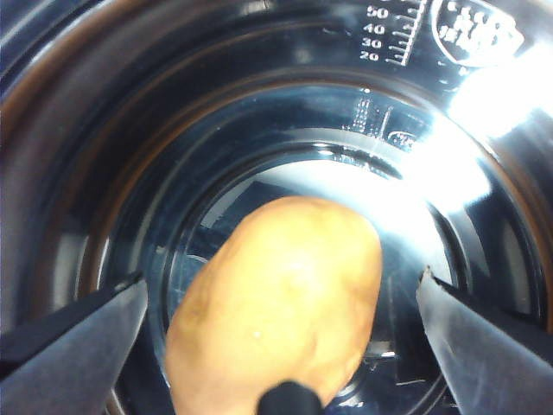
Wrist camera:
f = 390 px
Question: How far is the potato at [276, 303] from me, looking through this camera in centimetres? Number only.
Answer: 10.3

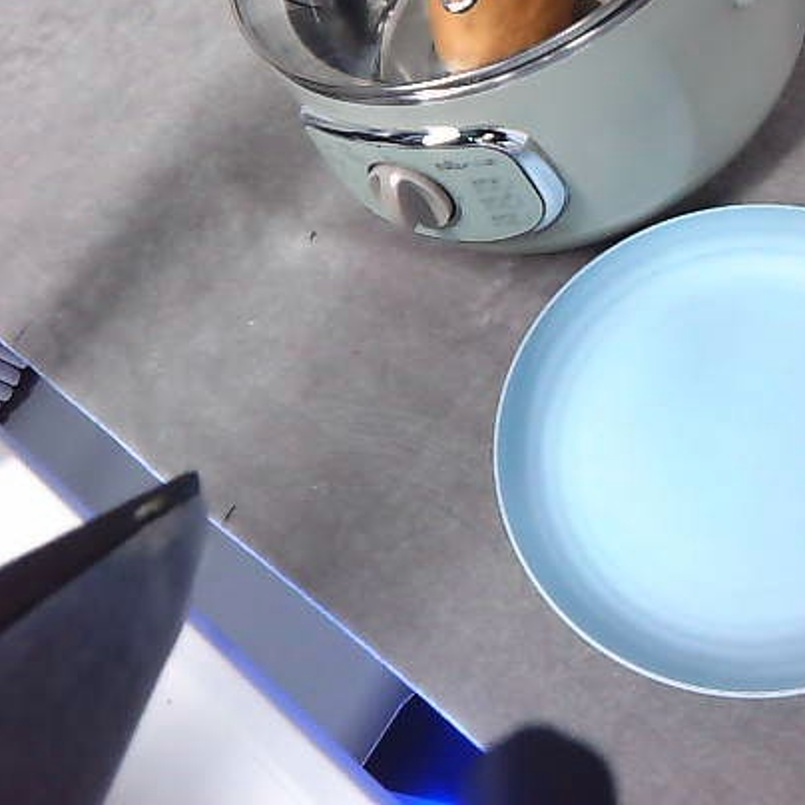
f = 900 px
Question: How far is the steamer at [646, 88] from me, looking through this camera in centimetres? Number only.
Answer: 34.4

